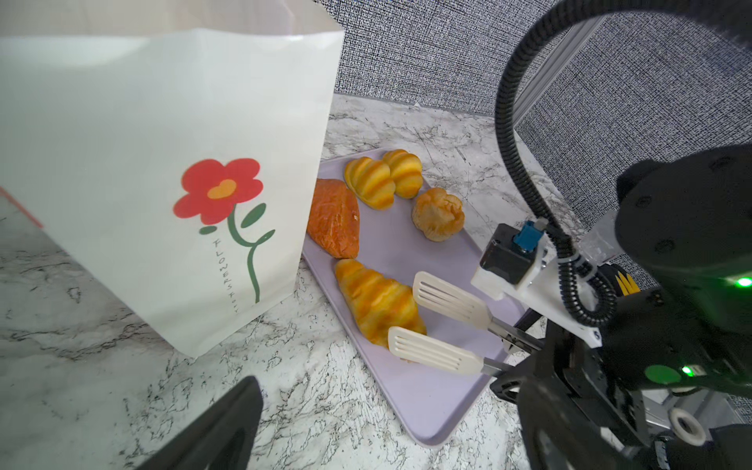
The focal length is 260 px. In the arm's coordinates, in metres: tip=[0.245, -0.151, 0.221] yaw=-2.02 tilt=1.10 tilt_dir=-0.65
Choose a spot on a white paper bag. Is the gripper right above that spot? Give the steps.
White paper bag: pixel (165, 113)
Where the gripper would land: (304, 419)
Offset right in the picture: about -0.085 m
Offset up in the picture: about 0.067 m
Picture right, in the arm's axes = (cos(yaw), sin(yaw)) = (cos(-2.02), sin(-2.02)) = (-0.434, -0.901)
Picture up, in the arm's axes = (-sin(yaw), cos(yaw)) = (0.901, -0.434)
Move = offset right * picture right + offset up * picture up = -0.085 * (-0.434, -0.901) + 0.067 * (0.901, -0.434) = (0.097, 0.048) m
Target = tip + move = (0.245, -0.151) + (0.097, 0.048) = (0.342, -0.103) m
Distance to move = sqrt(0.097^2 + 0.048^2) = 0.108 m
Lined up (within 0.02 m)? 0.108 >= 0.02, so no
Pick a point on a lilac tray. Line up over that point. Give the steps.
Lilac tray: pixel (429, 395)
Where the gripper would land: (304, 419)
Offset right in the picture: about 0.141 m
Offset up in the picture: about 0.023 m
Picture right, in the arm's axes = (cos(yaw), sin(yaw)) = (cos(-2.02), sin(-2.02)) = (-0.434, -0.901)
Picture up, in the arm's axes = (-sin(yaw), cos(yaw)) = (0.901, -0.434)
Move = offset right * picture right + offset up * picture up = 0.141 * (-0.434, -0.901) + 0.023 * (0.901, -0.434) = (-0.040, -0.137) m
Target = tip + move = (0.245, -0.151) + (-0.040, -0.137) = (0.205, -0.288) m
Distance to move = sqrt((-0.040)^2 + (-0.137)^2) = 0.143 m
Lined up to begin with (within 0.02 m)? 0.143 >= 0.02, so no
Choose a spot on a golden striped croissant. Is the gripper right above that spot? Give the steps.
Golden striped croissant: pixel (369, 180)
Where the gripper would land: (304, 419)
Offset right in the picture: about 0.044 m
Offset up in the picture: about 0.288 m
Picture right, in the arm's axes = (cos(yaw), sin(yaw)) = (cos(-2.02), sin(-2.02)) = (-0.434, -0.901)
Picture up, in the arm's axes = (-sin(yaw), cos(yaw)) = (0.901, -0.434)
Move = offset right * picture right + offset up * picture up = 0.044 * (-0.434, -0.901) + 0.288 * (0.901, -0.434) = (0.240, -0.165) m
Target = tip + move = (0.245, -0.151) + (0.240, -0.165) = (0.485, -0.316) m
Distance to move = sqrt(0.240^2 + (-0.165)^2) = 0.291 m
Lined up (within 0.02 m)? 0.291 >= 0.02, so no
